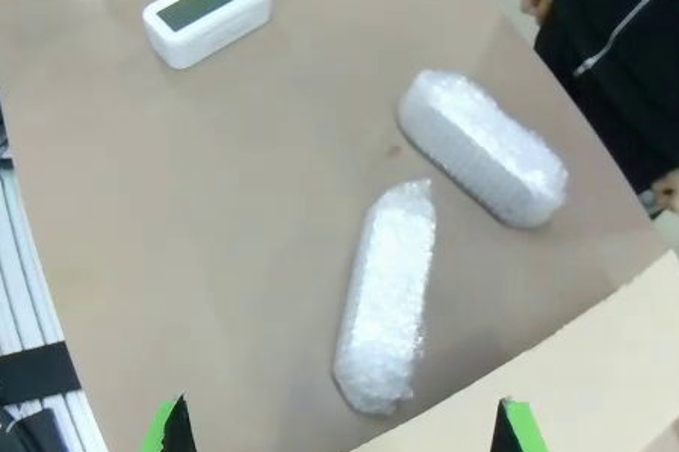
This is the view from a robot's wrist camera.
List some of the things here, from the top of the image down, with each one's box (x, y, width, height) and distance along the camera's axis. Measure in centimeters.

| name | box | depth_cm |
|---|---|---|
| bubble wrapped package | [398, 71, 171, 157] | 45.6 |
| bubble wrapped package | [334, 180, 102, 234] | 39.0 |

